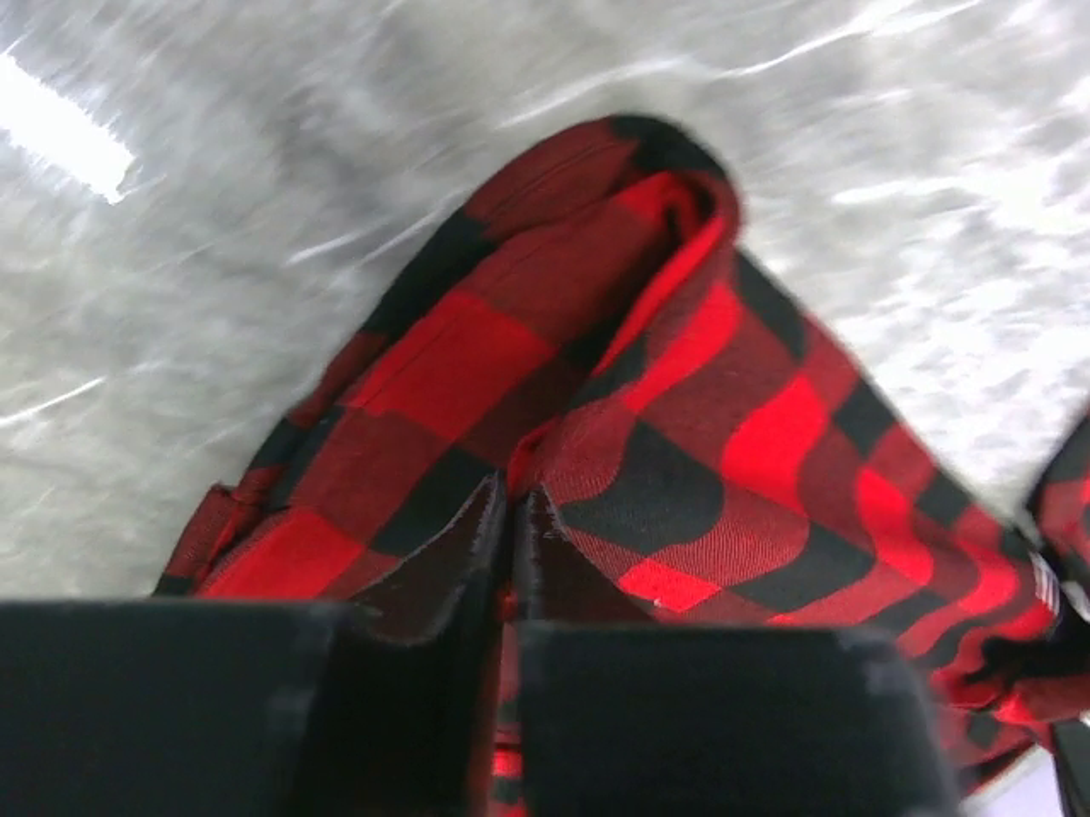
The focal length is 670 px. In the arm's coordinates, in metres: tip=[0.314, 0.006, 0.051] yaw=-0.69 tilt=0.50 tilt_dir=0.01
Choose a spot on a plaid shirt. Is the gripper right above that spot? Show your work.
Plaid shirt: at (581, 341)
Spot straight below the gripper: (470, 413)
Error right in the picture ≈ 0.031 m
Error up in the picture ≈ 0.015 m
Picture right, in the arm's axes = (cos(yaw), sin(yaw)) = (cos(-0.69), sin(-0.69)) = (0.771, -0.637)
Picture up, in the arm's axes = (-sin(yaw), cos(yaw)) = (0.637, 0.771)
Move = error right × picture right + error up × picture up = 0.031 × (0.771, -0.637) + 0.015 × (0.637, 0.771) = (0.033, -0.008) m
Goal = tip + move = (0.314, 0.006) + (0.033, -0.008) = (0.347, -0.002) m
Length of the move = √(0.033² + (-0.008)²) = 0.034 m
Lined up (within 0.02 m)? 0.034 ≥ 0.02, so no
